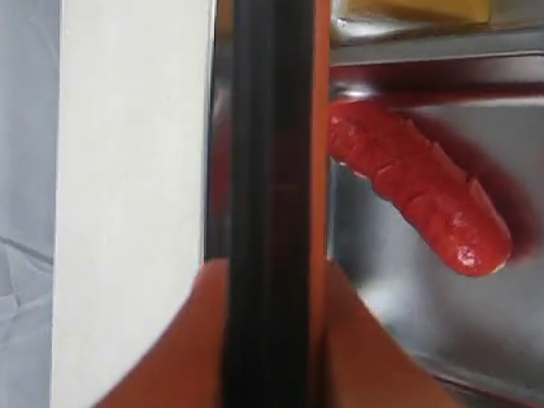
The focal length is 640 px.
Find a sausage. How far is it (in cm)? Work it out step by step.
Pixel: (381, 144)
Edge pixels: (335, 103), (505, 263)
Apparent span = √((505 - 335)² + (263 - 103)²) = 233 px
Real span ≈ 8.7 cm
Depth = focal length × real span / apparent span = 640 × 8.7 / 233 = 23.9 cm
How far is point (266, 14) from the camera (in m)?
0.078
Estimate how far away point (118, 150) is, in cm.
40.2
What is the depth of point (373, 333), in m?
0.090
